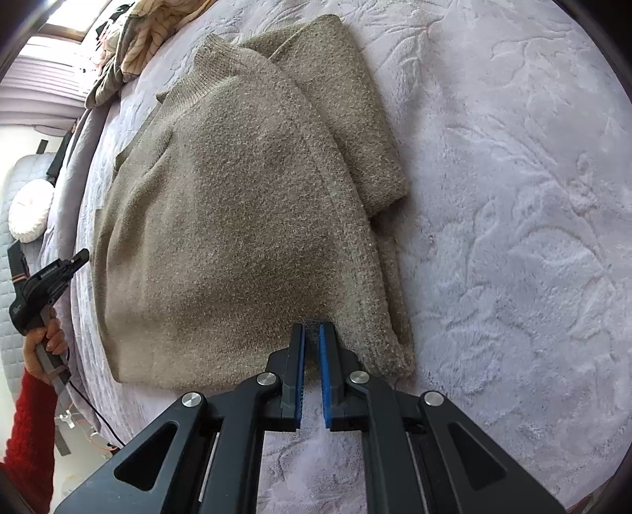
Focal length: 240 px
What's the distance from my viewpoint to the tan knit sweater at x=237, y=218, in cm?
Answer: It's about 11.9cm away.
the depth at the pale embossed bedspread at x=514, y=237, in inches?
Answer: Roughly 2.8in.
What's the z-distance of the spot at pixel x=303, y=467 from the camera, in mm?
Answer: Maybe 108mm.
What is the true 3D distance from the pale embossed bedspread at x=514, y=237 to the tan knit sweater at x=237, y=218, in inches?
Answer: Roughly 5.0in.
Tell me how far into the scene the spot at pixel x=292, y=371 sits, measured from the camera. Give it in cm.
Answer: It's roughly 8.0cm from the lens.
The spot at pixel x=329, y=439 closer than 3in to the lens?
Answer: no
